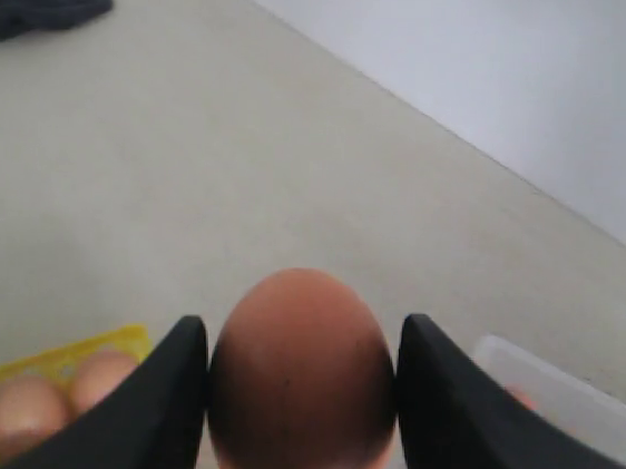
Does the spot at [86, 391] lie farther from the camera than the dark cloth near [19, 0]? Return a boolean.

False

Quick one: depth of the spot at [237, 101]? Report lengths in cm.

62.4 cm

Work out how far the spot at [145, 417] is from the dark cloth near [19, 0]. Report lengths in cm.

75.1 cm

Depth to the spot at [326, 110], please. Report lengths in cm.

62.1 cm

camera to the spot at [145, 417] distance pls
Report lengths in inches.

3.2 in

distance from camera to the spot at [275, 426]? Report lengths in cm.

10.0 cm

